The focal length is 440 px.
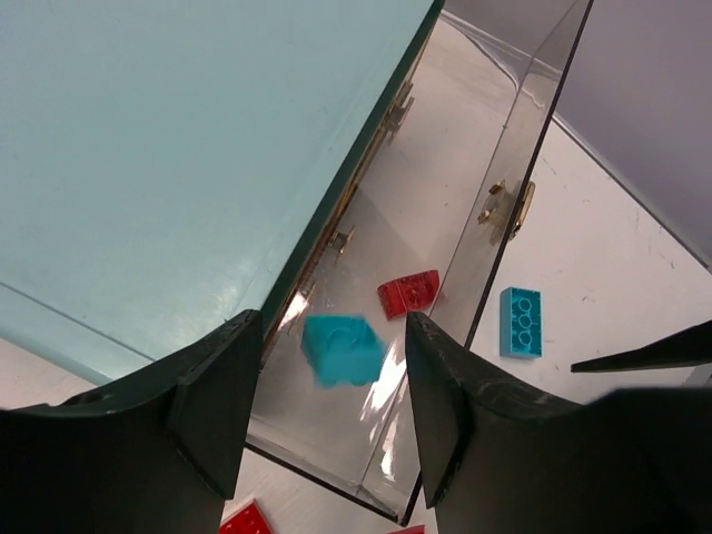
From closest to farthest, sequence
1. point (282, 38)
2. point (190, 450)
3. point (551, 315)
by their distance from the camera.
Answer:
point (190, 450) → point (282, 38) → point (551, 315)

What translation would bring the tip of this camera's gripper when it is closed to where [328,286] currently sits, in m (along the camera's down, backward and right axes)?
(-0.002, -0.262, -0.012)

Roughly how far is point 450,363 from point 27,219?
155 millimetres

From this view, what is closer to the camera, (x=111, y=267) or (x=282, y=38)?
(x=111, y=267)

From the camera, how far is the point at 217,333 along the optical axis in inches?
4.63

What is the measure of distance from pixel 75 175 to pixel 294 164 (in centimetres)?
8.3

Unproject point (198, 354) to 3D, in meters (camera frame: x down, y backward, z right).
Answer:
(0.019, -0.101, -0.034)

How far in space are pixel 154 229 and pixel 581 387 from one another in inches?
16.45

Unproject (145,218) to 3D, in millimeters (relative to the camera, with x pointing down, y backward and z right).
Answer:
(-20, -163, -76)

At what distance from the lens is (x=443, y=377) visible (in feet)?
0.291

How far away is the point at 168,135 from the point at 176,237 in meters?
0.045

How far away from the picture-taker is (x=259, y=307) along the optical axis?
0.159 metres

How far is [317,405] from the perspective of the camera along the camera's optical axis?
14.85 inches

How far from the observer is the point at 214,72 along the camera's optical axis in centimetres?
18.9

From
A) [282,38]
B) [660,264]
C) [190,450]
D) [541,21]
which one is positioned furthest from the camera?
[541,21]

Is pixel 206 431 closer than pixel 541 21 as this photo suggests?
Yes

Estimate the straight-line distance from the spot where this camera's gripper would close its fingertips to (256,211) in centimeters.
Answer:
5.5

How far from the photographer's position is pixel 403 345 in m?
0.406

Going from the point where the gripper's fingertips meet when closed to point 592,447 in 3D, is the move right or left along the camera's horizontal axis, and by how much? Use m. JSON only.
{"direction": "right", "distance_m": 0.029}

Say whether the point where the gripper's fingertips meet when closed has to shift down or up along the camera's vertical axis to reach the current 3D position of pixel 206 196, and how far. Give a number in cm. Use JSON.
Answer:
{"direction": "up", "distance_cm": 4.6}

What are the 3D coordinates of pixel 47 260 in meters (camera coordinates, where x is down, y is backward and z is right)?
(-0.004, -0.152, -0.106)

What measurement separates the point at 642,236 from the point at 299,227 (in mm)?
477

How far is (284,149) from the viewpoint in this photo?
183 mm

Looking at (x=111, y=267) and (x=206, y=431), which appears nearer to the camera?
(x=206, y=431)

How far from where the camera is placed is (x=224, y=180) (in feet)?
0.569

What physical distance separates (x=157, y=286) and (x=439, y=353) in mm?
105

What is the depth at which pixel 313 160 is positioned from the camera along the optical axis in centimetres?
18.3
